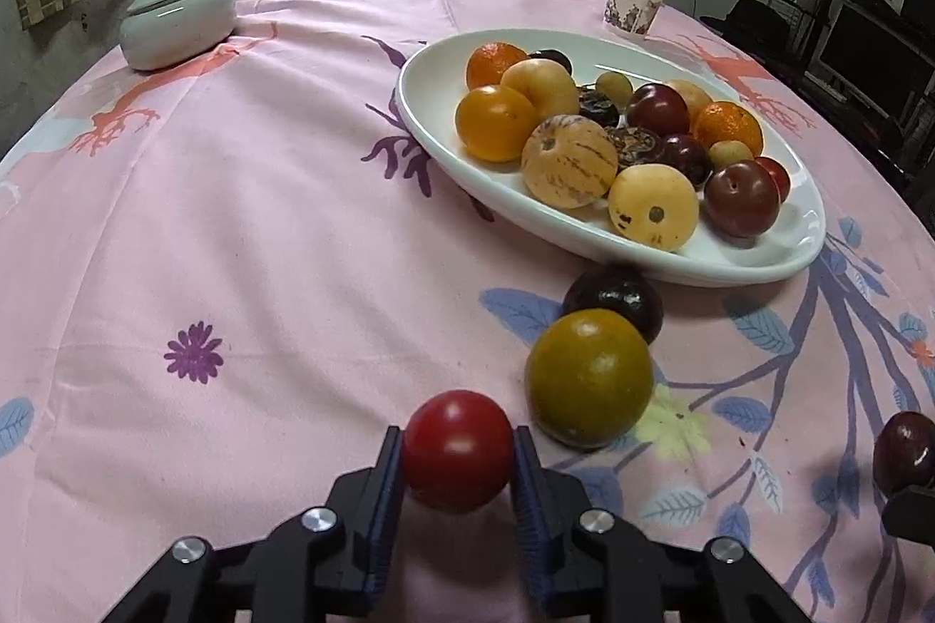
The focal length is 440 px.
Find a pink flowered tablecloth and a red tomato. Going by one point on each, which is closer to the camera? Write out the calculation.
Pink flowered tablecloth: pixel (206, 216), depth ≈ 18.3 cm
Red tomato: pixel (457, 459), depth ≈ 10.1 cm
Comparison: 10.1 < 18.3
Answer: red tomato
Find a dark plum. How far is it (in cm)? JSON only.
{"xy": [615, 299], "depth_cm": 13.9}
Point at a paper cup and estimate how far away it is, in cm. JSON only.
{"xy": [635, 0], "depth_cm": 35.1}
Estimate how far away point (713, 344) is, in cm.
15.8
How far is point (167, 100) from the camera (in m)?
0.264
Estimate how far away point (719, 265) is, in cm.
13.6
